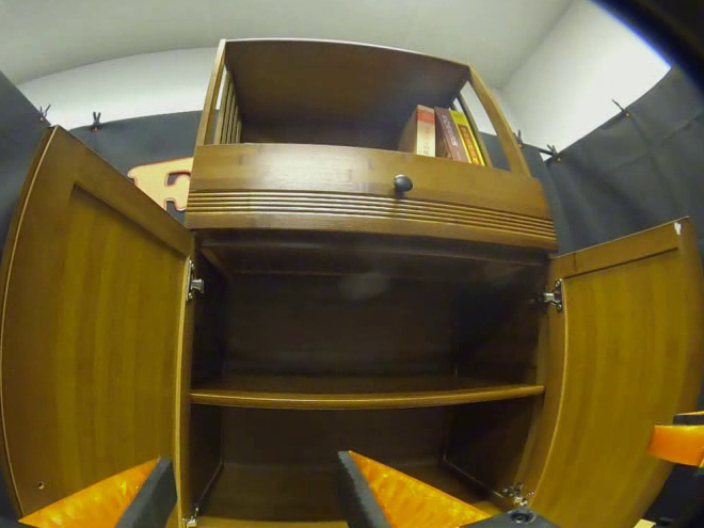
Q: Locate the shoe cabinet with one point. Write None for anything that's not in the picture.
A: <366, 205>
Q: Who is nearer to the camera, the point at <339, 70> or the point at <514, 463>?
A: Of the point at <514, 463> and the point at <339, 70>, the one nearer the lens is the point at <514, 463>.
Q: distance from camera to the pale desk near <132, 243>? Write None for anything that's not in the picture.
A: None
